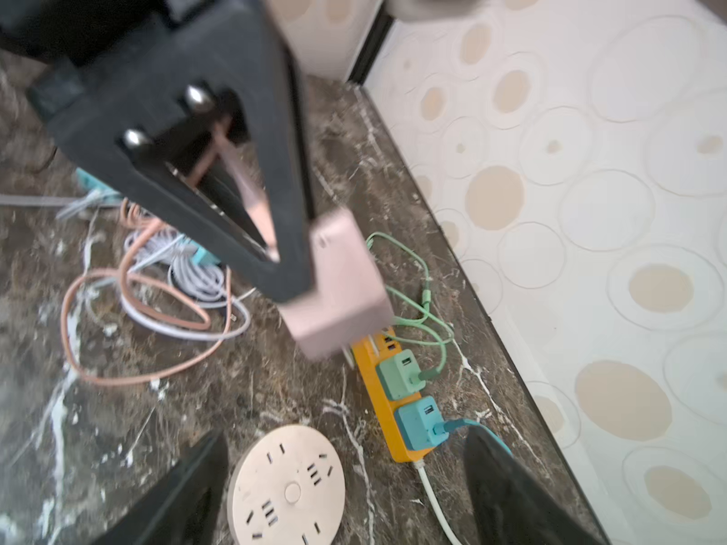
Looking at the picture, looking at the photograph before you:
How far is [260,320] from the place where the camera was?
34.6 centimetres

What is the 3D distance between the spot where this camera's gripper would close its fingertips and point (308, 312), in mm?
42

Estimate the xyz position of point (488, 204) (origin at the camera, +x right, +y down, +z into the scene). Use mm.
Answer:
(223, -116, 564)

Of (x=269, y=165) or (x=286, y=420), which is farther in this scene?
(x=286, y=420)

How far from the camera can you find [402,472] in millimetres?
351

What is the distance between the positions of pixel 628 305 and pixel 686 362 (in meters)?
0.08

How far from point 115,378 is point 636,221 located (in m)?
0.61

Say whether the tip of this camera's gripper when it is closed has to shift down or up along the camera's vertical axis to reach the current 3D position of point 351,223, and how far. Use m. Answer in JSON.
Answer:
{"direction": "up", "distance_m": 0.065}

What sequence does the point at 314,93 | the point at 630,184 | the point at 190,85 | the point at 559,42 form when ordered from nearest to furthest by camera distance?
the point at 190,85, the point at 630,184, the point at 559,42, the point at 314,93

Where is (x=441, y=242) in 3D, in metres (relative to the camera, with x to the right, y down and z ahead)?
(0.144, -0.053, 0.586)

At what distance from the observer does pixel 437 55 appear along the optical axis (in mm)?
597

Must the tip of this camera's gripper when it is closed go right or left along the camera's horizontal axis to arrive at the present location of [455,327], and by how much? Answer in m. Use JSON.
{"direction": "right", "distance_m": 0.151}

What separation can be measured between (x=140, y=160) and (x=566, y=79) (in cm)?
55.7

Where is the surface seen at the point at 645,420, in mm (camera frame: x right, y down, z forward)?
(379, 187, 439)

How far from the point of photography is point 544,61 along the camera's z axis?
467 mm

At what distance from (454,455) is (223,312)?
0.33 meters

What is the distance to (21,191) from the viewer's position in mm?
280

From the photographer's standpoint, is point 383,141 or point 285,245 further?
point 383,141

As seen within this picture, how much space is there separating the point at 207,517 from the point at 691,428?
1.853 ft

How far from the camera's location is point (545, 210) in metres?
0.50

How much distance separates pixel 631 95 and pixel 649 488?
49.0cm

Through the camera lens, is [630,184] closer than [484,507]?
No

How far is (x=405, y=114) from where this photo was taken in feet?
2.22

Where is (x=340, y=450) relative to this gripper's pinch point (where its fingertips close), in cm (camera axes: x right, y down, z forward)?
(-1.9, 12.8, 23.2)

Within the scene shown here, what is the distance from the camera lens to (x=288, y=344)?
349mm

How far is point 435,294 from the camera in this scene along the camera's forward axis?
0.51 m

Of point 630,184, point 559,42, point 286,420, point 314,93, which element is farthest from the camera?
point 314,93
